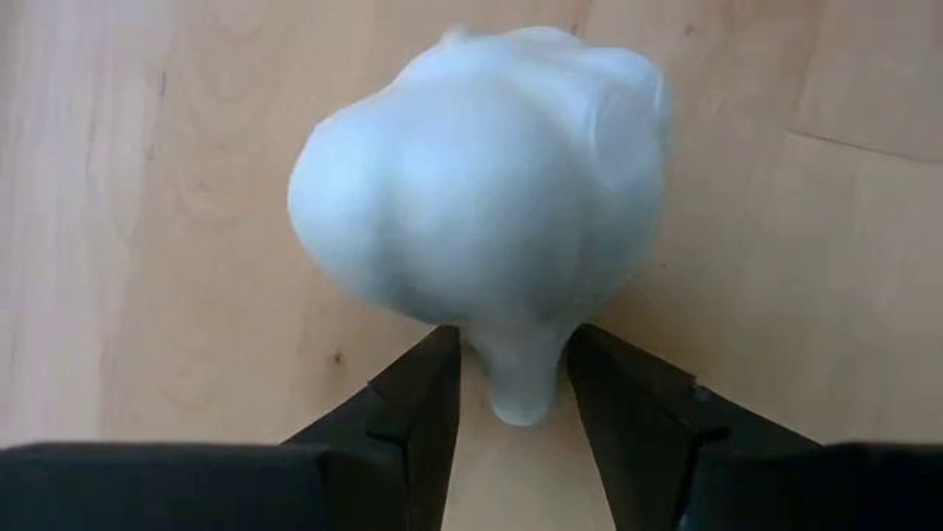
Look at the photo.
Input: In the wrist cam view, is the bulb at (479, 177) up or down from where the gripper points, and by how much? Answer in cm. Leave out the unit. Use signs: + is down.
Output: -4.3
